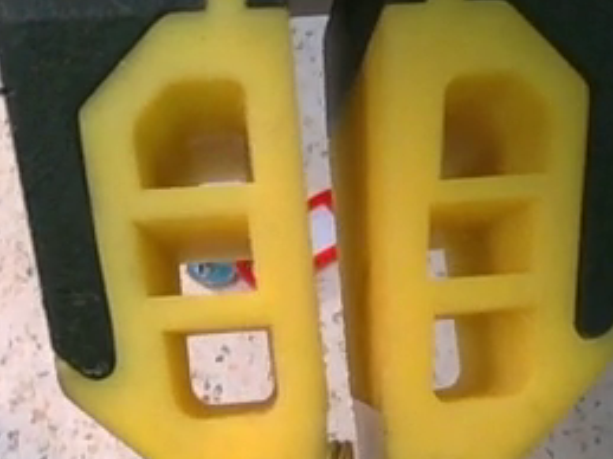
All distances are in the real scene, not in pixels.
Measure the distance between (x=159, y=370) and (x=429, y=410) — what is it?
1.09 inches

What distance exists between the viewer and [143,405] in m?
0.091

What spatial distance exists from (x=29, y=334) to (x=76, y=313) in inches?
7.88

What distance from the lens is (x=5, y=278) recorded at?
28.7 cm

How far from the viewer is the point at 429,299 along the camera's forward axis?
0.302 ft

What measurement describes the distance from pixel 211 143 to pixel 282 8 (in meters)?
0.018

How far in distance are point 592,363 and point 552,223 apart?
1.6cm

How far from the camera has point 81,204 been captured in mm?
87

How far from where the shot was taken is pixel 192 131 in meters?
0.093

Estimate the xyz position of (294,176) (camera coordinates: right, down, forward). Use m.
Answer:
(-0.001, -0.005, 0.087)

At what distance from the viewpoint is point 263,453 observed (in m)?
0.093

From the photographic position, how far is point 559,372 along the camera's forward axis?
0.095 metres

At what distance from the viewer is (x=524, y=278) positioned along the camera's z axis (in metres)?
0.093

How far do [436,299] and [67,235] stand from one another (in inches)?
1.43

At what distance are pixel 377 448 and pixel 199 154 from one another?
36 millimetres

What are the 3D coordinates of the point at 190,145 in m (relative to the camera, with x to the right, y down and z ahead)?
(-0.012, -0.009, 0.095)

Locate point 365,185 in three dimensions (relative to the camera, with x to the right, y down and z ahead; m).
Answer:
(0.006, -0.004, 0.095)

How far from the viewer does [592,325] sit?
3.70 inches
